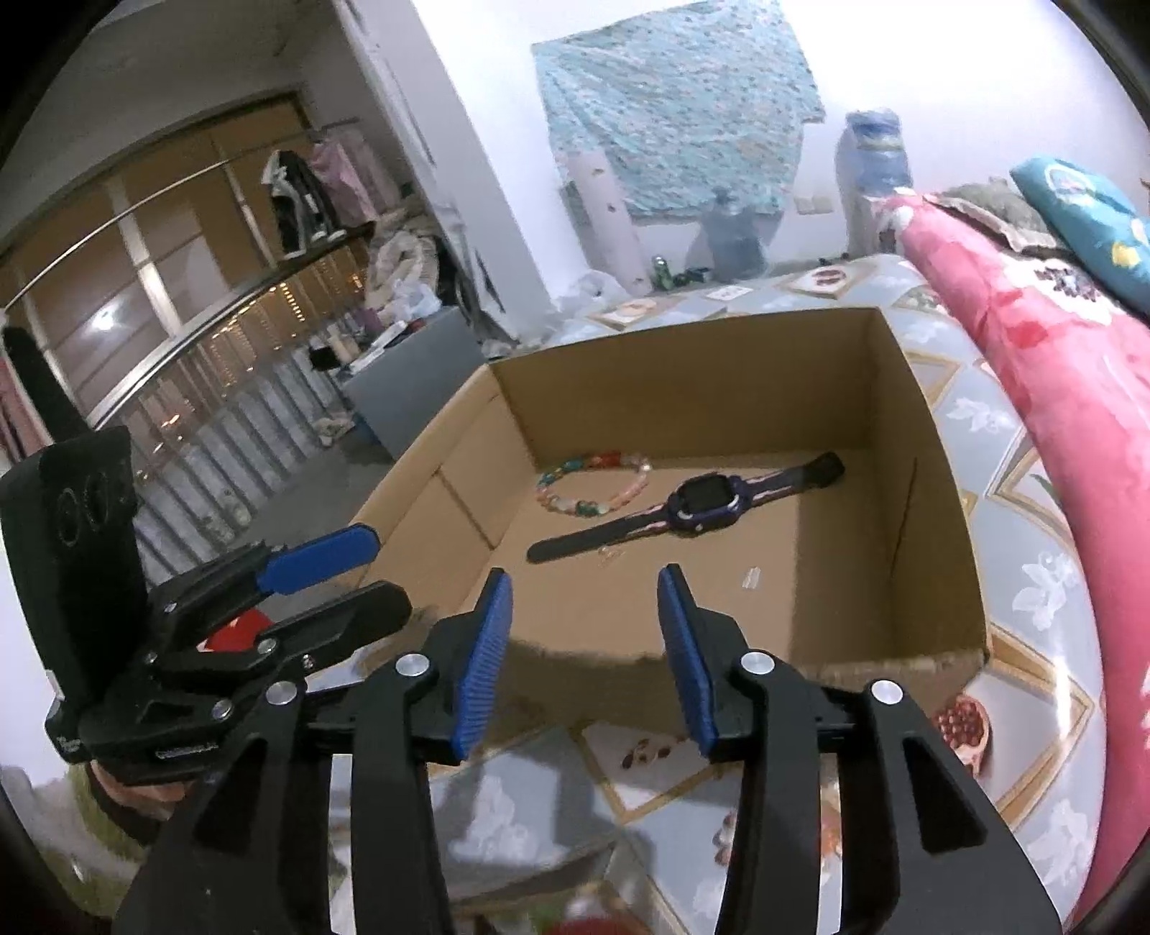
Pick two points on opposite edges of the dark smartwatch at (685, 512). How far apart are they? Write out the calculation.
Real size ≈ 3.7 cm
Endpoints: (678, 486), (692, 537)
Size in the image = √((692 - 678)² + (537 - 486)²) = 53 px
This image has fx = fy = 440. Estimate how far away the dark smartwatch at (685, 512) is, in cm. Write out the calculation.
Depth = focal length × real size / size in the image = 440 × 3.7 / 53 = 30.7 cm
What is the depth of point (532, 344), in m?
2.029
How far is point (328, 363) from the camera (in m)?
1.726
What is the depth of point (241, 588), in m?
0.140
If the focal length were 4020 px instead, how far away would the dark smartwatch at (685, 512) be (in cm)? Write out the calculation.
Depth = focal length × real size / size in the image = 4020 × 3.7 / 53 = 280.6 cm
